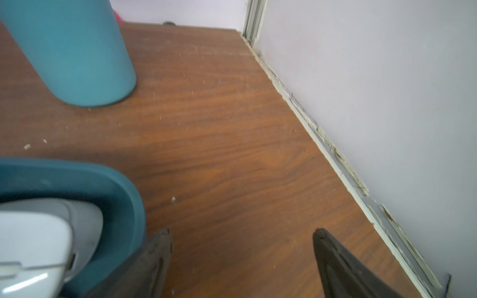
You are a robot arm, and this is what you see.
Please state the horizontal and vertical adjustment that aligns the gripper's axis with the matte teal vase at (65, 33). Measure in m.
0.164 left, 0.105 up
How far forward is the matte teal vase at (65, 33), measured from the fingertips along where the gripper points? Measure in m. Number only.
0.118
